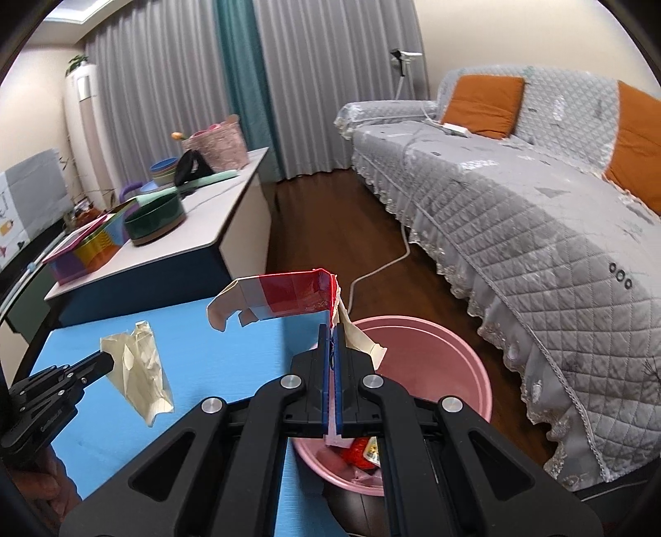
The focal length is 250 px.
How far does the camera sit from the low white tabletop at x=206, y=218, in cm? Seen from the camera, the low white tabletop at x=206, y=218 lies at a depth of 45.2 centimeters.
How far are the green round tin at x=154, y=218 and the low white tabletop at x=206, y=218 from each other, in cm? The 3D distance between the green round tin at x=154, y=218 and the low white tabletop at x=206, y=218 comes to 10.9 centimeters.
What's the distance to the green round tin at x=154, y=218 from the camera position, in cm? The camera sees the green round tin at x=154, y=218 at a depth of 39.9 centimeters.
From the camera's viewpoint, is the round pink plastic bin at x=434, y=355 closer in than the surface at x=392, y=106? Yes.
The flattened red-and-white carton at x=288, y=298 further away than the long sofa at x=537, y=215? No.
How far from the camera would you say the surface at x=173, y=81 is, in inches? The surface at x=173, y=81 sits 54.6 inches from the camera.
